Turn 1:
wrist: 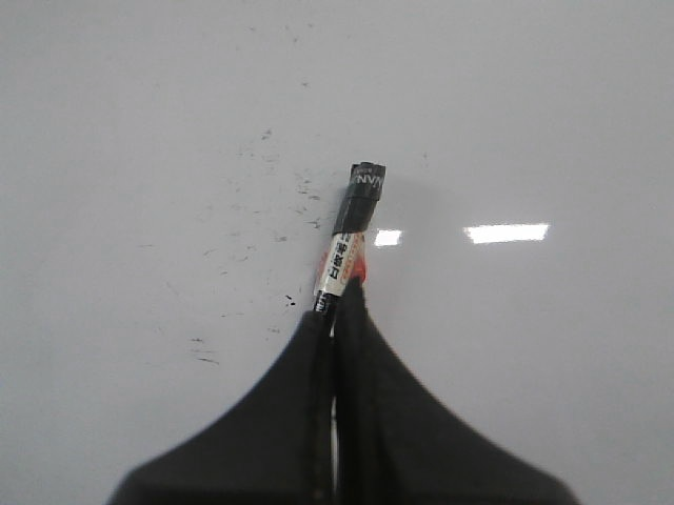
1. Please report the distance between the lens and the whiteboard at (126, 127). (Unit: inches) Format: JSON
{"estimate_in": 13.1}
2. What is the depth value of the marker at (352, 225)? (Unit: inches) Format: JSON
{"estimate_in": 11.8}
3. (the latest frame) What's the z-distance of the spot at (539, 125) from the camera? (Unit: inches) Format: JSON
{"estimate_in": 13.0}
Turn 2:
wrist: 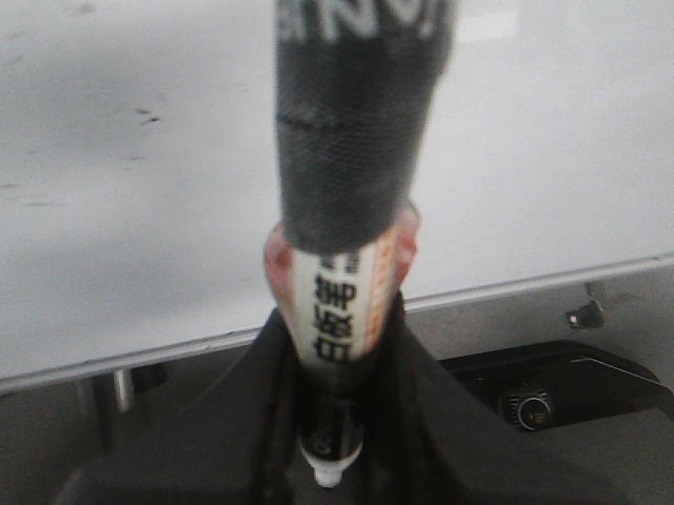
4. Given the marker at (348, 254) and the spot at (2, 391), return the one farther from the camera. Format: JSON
{"estimate": "spot at (2, 391)"}
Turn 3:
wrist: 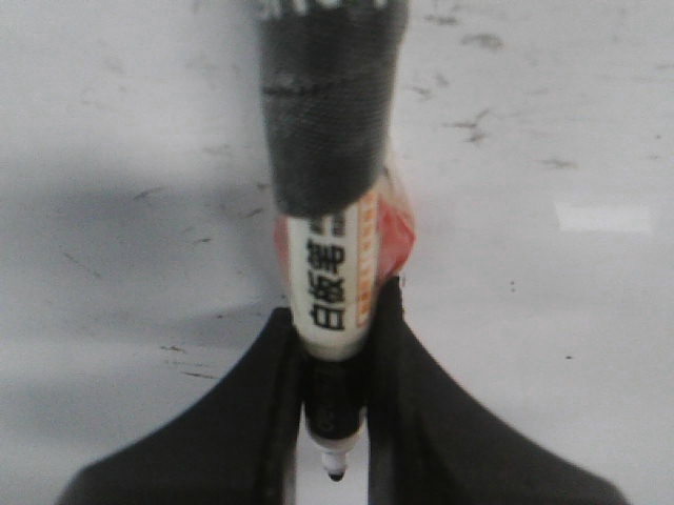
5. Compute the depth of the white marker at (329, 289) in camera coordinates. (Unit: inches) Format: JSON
{"estimate_in": 3.7}
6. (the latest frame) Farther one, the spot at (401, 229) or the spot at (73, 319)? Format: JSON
{"estimate": "spot at (73, 319)"}
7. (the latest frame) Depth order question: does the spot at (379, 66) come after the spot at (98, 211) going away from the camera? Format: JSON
{"estimate": false}
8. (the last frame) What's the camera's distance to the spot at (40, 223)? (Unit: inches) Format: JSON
{"estimate_in": 4.7}
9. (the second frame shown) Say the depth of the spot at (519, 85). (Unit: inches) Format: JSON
{"estimate_in": 7.2}
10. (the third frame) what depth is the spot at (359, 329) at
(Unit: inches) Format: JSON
{"estimate_in": 4.0}
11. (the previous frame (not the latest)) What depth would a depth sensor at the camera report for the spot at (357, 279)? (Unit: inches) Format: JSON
{"estimate_in": 3.2}
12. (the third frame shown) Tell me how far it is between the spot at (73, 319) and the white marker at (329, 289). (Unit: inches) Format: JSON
{"estimate_in": 3.4}
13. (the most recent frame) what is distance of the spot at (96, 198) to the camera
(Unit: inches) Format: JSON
{"estimate_in": 4.5}
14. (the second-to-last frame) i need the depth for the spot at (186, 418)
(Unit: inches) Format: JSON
{"estimate_in": 2.8}
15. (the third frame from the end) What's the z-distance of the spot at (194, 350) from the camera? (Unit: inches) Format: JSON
{"estimate_in": 12.6}
